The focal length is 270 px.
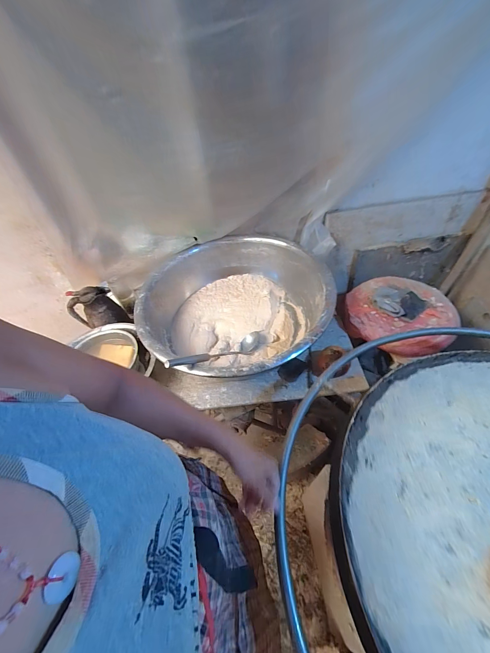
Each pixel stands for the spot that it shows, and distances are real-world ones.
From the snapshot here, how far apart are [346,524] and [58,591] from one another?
397 mm

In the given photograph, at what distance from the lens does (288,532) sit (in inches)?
43.59

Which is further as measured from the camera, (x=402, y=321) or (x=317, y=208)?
(x=317, y=208)

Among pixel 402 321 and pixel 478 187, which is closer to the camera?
pixel 402 321

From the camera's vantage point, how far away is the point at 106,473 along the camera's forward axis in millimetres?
211

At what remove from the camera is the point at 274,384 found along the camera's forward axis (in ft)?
2.686

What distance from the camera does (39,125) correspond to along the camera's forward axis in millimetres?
723

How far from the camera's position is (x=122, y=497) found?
21.0cm

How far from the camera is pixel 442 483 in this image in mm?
437

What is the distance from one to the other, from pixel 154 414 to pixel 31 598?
229 mm

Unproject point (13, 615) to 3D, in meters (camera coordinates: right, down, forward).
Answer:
(-0.121, 0.151, 0.142)

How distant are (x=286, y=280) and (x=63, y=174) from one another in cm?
79.1

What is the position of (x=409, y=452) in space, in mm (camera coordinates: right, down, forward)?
(284, 217, 471)

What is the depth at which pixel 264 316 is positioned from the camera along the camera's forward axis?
0.966m

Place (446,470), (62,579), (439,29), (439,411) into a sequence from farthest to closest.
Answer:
1. (439,29)
2. (439,411)
3. (446,470)
4. (62,579)

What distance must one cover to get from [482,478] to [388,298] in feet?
1.783

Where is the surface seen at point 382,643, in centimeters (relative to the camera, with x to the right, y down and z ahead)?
(17.0, 39.4, 33.9)

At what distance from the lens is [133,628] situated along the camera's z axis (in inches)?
6.89

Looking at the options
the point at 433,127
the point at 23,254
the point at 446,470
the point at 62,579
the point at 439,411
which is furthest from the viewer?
the point at 23,254

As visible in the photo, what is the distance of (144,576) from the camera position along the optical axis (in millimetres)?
193

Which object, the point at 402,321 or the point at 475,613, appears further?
the point at 402,321

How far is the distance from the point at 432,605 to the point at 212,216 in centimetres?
101.7

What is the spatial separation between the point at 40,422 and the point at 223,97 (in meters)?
0.875
